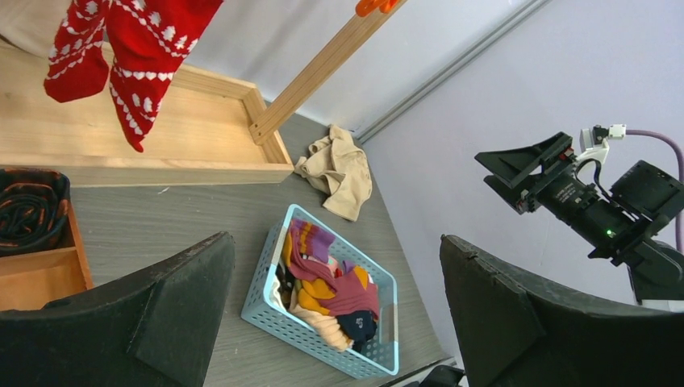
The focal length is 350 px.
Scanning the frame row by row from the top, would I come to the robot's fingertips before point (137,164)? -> No.
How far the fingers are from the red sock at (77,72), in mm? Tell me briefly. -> My estimate: 397 millimetres.
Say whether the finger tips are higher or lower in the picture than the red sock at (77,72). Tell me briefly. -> In the picture, the finger tips appear lower than the red sock at (77,72).
